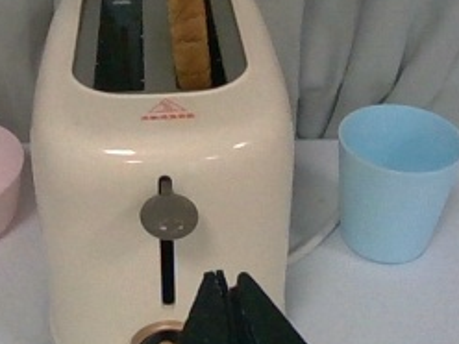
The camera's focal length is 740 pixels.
- the light blue cup @ <398, 150>, width
- 67 mm.
- Guess the length of the light blue cup @ <398, 150>.
- 101 mm.
